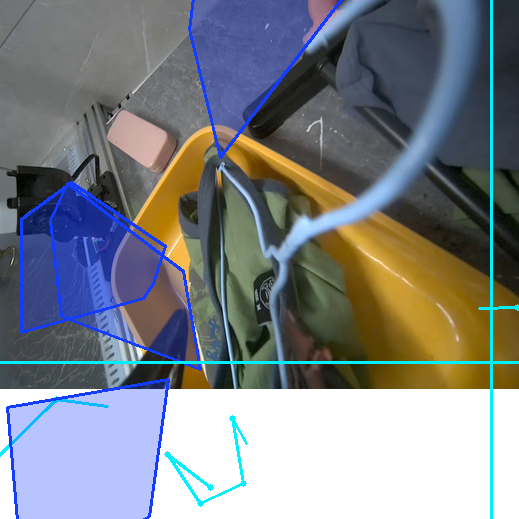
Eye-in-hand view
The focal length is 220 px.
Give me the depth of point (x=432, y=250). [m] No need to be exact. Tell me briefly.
Depth: 0.17 m.
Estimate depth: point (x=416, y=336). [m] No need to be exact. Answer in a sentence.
The depth is 0.21 m.
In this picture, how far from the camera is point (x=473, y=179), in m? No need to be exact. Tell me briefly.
0.22 m.
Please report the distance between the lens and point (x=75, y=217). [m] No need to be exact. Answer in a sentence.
It's roughly 0.30 m from the lens.
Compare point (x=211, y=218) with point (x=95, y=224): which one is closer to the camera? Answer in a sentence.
I'd say point (x=211, y=218).
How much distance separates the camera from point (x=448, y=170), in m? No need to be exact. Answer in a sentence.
I'd estimate 0.22 m.
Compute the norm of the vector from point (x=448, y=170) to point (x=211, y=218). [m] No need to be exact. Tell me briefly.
About 0.23 m apart.
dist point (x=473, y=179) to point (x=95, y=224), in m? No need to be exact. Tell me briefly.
Best guess: 0.48 m.
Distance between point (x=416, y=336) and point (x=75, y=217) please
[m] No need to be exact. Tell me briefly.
Best guess: 0.43 m.
